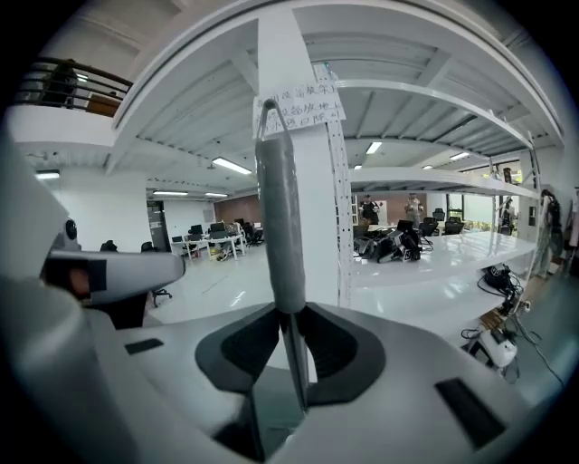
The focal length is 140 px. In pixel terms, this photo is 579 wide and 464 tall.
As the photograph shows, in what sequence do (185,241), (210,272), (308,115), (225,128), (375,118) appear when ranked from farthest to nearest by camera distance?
1. (185,241)
2. (210,272)
3. (225,128)
4. (375,118)
5. (308,115)

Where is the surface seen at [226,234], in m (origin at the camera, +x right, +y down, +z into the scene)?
(-2.105, 0.002, 4.015)

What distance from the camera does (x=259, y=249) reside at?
519.6cm

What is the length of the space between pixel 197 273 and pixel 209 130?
3394mm

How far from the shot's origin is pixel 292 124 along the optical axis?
0.345 m

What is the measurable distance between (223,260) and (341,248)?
4502mm

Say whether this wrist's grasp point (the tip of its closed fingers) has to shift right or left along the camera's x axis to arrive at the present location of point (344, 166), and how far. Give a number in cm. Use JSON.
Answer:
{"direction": "right", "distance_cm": 18.4}

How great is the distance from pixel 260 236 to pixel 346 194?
596.5 centimetres

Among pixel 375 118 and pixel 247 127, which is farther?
pixel 247 127

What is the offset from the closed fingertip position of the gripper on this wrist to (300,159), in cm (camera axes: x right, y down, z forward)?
(2.8, -27.9, 27.3)

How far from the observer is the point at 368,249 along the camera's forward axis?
25.43 inches

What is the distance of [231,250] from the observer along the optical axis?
14.793ft

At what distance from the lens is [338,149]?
1.396 feet

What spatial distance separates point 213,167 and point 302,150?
9.527 feet

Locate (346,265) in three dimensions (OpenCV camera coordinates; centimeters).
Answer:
(20.0, 12.2, 49.5)

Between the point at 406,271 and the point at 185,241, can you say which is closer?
the point at 406,271

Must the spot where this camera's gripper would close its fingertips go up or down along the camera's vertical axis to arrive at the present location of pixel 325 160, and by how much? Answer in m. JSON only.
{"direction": "up", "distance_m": 0.269}

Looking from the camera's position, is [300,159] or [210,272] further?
[210,272]

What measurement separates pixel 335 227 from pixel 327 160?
19.8 centimetres

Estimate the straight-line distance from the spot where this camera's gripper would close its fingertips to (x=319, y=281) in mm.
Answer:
358

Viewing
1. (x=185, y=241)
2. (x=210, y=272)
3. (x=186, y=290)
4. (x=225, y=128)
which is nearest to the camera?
(x=225, y=128)

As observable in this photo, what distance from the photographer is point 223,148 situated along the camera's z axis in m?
2.352

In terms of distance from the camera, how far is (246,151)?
269.9cm

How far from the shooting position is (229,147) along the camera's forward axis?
7.741 feet

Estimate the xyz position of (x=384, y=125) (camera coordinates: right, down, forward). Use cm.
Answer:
(60.1, -72.4, 66.3)

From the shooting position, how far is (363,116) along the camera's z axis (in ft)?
1.954

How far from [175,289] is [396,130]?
4215 mm
